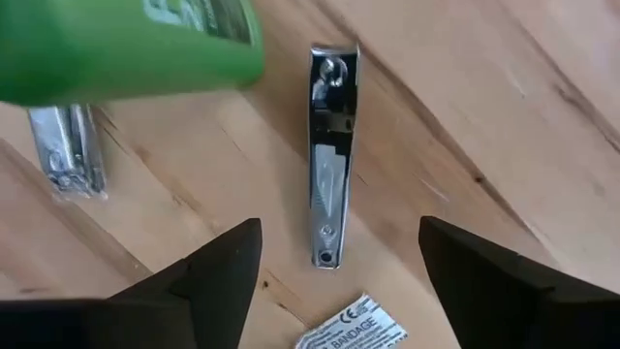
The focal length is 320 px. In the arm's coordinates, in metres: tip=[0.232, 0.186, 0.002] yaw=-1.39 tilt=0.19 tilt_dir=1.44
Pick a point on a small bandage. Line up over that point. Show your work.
Small bandage: pixel (354, 325)
Spot straight below the gripper: (348, 220)
Gap right in the picture ~ 0.004 m
Gap up in the picture ~ -0.053 m
Picture right, in the arm's axes = (cos(yaw), sin(yaw)) = (cos(-1.39), sin(-1.39)) = (0.180, -0.984)
Picture up, in the arm's axes = (-sin(yaw), cos(yaw)) = (0.984, 0.180)
Move = gap right * picture right + gap up * picture up = 0.004 * (0.180, -0.984) + (-0.053) * (0.984, 0.180) = (-0.051, -0.013) m
Target = tip + move = (0.232, 0.186) + (-0.051, -0.013) = (0.181, 0.173) m
Distance to move = sqrt((-0.051)**2 + (-0.013)**2) = 0.053 m
Already lined up (within 0.02 m)? 0.053 >= 0.02, so no
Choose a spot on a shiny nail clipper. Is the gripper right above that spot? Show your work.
Shiny nail clipper: pixel (329, 155)
Spot straight below the gripper: (348, 220)
Gap right in the picture ~ -0.007 m
Gap up in the picture ~ 0.025 m
Picture right, in the arm's axes = (cos(yaw), sin(yaw)) = (cos(-1.39), sin(-1.39)) = (0.180, -0.984)
Picture up, in the arm's axes = (-sin(yaw), cos(yaw)) = (0.984, 0.180)
Move = gap right * picture right + gap up * picture up = -0.007 * (0.180, -0.984) + 0.025 * (0.984, 0.180) = (0.023, 0.011) m
Target = tip + move = (0.232, 0.186) + (0.023, 0.011) = (0.255, 0.197) m
Distance to move = sqrt(0.023**2 + 0.011**2) = 0.025 m
Lined up (within 0.02 m)? 0.025 >= 0.02, so no
